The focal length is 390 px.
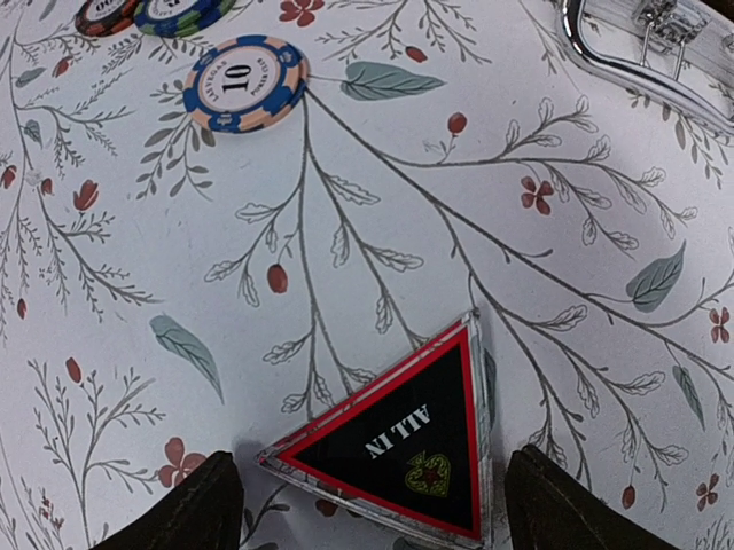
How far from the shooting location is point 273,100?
109mm

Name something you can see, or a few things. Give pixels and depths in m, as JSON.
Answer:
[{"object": "triangle marker", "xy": [401, 440], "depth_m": 0.095}]

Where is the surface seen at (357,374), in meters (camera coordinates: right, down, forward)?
(-0.003, 0.026, 0.100)

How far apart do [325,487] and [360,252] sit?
0.065 meters

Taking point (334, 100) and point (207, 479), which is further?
point (334, 100)

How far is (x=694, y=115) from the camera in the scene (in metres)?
0.111

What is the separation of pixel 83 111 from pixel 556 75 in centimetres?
18.2

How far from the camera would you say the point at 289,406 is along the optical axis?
99mm

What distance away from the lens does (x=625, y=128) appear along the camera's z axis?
0.373 ft

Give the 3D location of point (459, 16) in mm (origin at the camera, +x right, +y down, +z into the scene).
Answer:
(34, -96, 123)

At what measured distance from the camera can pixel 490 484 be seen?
0.094m

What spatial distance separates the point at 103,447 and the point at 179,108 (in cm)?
11.6

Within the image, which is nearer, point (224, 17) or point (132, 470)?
point (132, 470)

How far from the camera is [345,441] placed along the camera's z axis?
9.5cm

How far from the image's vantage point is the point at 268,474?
95mm

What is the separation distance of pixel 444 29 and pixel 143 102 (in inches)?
4.45

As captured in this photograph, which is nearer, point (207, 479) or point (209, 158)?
point (207, 479)

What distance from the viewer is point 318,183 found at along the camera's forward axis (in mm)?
110
